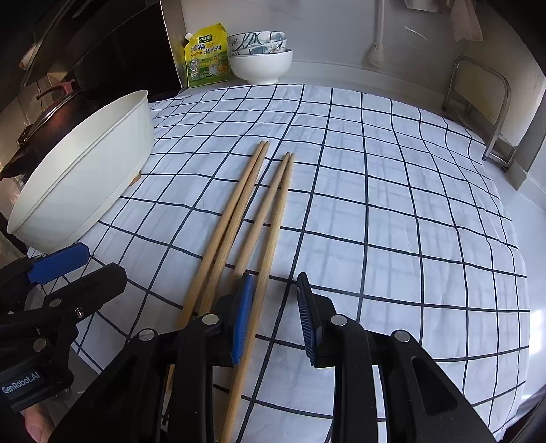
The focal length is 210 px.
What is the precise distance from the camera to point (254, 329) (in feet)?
0.373

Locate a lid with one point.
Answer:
[51, 113]

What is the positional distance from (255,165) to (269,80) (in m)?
0.294

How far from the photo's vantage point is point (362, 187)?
0.174 metres

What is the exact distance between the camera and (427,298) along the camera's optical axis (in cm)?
11.2

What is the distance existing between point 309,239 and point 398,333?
93 millimetres

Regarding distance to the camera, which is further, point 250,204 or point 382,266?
point 250,204

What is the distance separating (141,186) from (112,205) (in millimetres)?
43

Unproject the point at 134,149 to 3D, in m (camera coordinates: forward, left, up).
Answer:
(0.182, 0.154, 0.093)

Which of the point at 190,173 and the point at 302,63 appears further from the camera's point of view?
the point at 302,63

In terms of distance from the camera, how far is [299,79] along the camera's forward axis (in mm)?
385

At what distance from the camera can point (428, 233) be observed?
0.141m

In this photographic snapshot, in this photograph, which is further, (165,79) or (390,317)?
(165,79)

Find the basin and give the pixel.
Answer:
[88, 171]

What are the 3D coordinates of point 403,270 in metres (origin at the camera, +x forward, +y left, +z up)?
(0.127, -0.092, -0.027)

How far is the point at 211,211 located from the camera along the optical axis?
6.57 inches

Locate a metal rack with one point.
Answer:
(484, 108)

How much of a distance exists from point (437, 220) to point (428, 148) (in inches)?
5.37

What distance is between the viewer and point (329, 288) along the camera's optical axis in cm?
12.7

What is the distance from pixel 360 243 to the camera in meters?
0.143
